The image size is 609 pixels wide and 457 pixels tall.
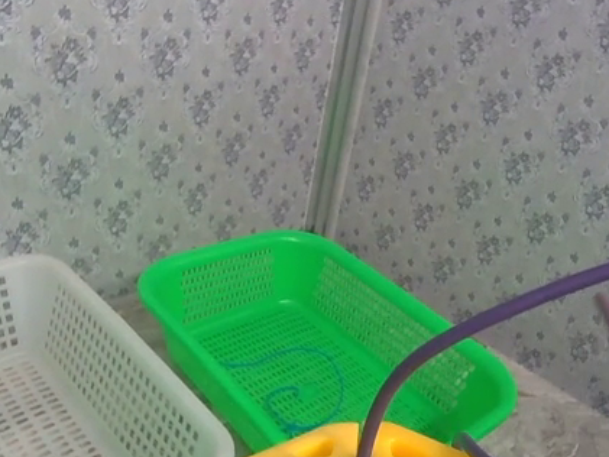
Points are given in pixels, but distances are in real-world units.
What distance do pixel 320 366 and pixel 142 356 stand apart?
0.779ft

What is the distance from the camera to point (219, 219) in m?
0.85

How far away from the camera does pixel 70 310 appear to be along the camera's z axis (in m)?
0.58

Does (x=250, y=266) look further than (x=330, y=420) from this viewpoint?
Yes

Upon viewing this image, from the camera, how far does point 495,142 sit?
76.6cm

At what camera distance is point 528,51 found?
2.309 ft

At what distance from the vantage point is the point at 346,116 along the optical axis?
915 millimetres

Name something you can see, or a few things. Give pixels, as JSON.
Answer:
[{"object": "purple cable", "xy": [493, 315]}]

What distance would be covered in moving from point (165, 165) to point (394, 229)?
14.91 inches

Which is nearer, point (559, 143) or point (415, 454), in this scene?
point (415, 454)

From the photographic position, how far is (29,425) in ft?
1.77

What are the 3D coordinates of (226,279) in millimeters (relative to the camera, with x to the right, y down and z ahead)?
(-95, 63, 708)

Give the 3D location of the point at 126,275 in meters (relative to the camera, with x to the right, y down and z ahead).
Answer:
(-0.235, 0.063, 0.773)

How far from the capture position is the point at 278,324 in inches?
28.72

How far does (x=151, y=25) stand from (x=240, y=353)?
384mm

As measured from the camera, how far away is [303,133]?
907mm

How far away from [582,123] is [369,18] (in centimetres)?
34.9

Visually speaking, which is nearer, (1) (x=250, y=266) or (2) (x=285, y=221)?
(1) (x=250, y=266)
